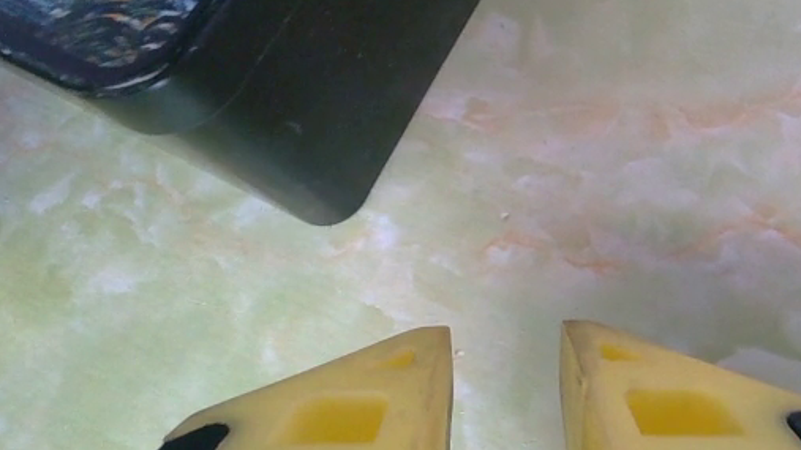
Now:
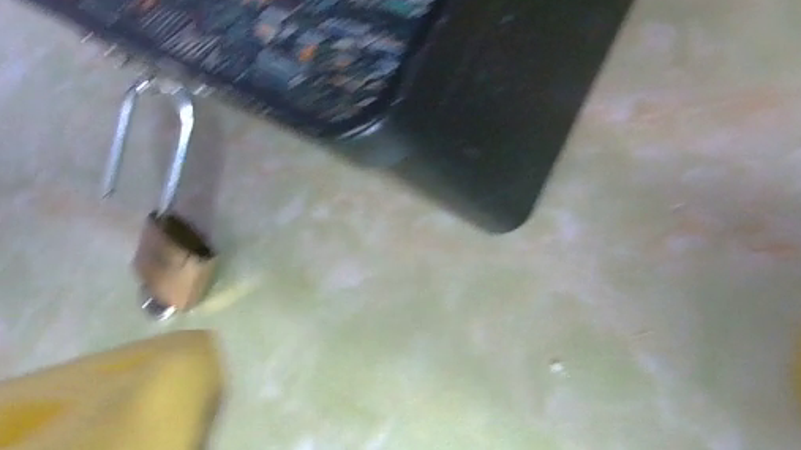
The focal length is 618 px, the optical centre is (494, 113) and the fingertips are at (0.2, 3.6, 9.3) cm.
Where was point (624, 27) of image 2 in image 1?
[471, 14]
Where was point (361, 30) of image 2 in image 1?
out of view
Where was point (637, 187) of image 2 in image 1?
[463, 191]
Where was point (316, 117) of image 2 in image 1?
[81, 60]
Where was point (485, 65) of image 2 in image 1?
[316, 20]
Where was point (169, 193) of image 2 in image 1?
out of view
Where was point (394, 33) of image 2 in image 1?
out of view
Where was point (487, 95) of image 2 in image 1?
[317, 57]
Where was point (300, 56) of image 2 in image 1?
out of view
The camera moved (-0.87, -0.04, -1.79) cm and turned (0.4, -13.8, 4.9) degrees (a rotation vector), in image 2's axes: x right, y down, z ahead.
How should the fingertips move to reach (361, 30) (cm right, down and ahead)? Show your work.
Same point in image 1: out of view, so can't triangulate
Depth ≈ 13.1 cm
Right of the camera = (x - centre x) * depth / focal length = (361 - 494) * 13.1 / 618 = -2.8 cm
Down from the camera = (y - centre y) * depth / focal length = (30 - 113) * 13.1 / 618 = -1.8 cm
Offset = (right, down, depth) - fingertips = (-2.8, -1.8, 13.1) - (0.2, 3.6, 9.3) = (-3.0, -5.4, 3.8) cm
Would the fingertips close on that exact spot? no
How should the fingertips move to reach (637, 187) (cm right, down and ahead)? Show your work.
Same point in image 1: (463, 191)
Lens distortion: small
Without the rotation = (463, 191) rotated by (-0.4, 13.8, -4.9) degrees = (620, 193)
Parallax in x = 620 - 637 = -17 px
Pixels from centre = 620 - 494 = 126 px
Depth = (focal length * move right - pixels from centre * move ahead) / parallax = (618 * (-0.87) - 126 * (-1.79)) / (-17) = (-537.66 - (-225.54)) / (-17) = -312.12 / (-17) = 18.4 cm
Right of the camera = (x - centre x) * depth / focal length = (637 - 494) * 18.4 / 618 = 4.3 cm
Down from the camera = (y - centre y) * depth / focal length = (187 - 113) * 18.4 / 618 = 2.2 cm
Offset = (right, down, depth) - fingertips = (4.3, 2.2, 18.4) - (0.2, 3.6, 9.3) = (4.1, -1.4, 9.1) cm
Would the fingertips close on that exact spot? no
